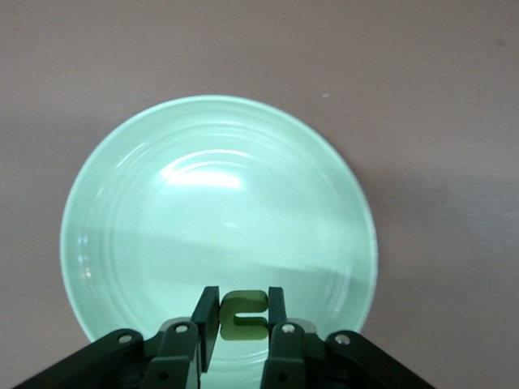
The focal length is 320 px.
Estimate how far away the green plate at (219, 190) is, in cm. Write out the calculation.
Physical span ≈ 19.3 cm
Opposite edges: (63, 219), (370, 214)
Span in the image = √((370 - 63)² + (219 - 214)²) = 307 px
Depth = focal length · physical span / span in the image = 320 · 19.3 / 307 = 20.1 cm
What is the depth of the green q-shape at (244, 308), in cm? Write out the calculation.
Physical span ≈ 2.3 cm
Opposite edges: (244, 290), (244, 339)
Span in the image = 339 - 290 = 49 px
Depth = focal length · physical span / span in the image = 320 · 2.3 / 49 = 15.0 cm
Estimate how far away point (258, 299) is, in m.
0.15
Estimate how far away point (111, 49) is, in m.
0.22
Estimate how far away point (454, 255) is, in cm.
20.7
